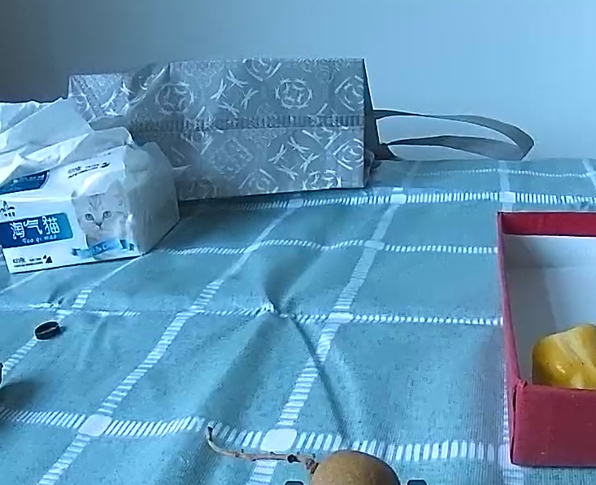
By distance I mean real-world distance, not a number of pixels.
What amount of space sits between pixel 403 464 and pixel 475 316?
4.73 inches

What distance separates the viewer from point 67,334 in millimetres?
342

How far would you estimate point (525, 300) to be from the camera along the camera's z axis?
30.5 cm

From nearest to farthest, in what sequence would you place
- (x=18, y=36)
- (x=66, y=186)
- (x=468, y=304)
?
(x=468, y=304) → (x=66, y=186) → (x=18, y=36)

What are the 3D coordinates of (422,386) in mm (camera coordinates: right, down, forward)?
(53, 61, 250)

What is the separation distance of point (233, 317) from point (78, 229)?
18.8 centimetres

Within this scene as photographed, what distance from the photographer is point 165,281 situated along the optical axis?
0.400 metres

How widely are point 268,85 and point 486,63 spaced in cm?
34.7

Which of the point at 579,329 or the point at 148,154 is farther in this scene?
the point at 148,154

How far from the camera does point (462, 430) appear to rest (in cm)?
21.7

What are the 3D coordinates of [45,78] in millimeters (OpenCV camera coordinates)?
(-413, -281, 919)

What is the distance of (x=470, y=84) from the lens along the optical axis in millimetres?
755

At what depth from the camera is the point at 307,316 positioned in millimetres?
328

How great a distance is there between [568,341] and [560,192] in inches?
12.85

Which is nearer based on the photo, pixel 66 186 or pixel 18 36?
pixel 66 186

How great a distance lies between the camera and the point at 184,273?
411mm

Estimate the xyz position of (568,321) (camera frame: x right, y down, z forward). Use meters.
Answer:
(0.135, 0.036, 0.282)

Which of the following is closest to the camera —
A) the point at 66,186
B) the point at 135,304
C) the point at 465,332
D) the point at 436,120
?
the point at 465,332

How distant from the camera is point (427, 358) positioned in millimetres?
271

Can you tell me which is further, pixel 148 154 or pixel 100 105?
pixel 100 105

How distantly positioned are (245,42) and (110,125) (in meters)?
0.374

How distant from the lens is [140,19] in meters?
0.850

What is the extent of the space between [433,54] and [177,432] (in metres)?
0.654
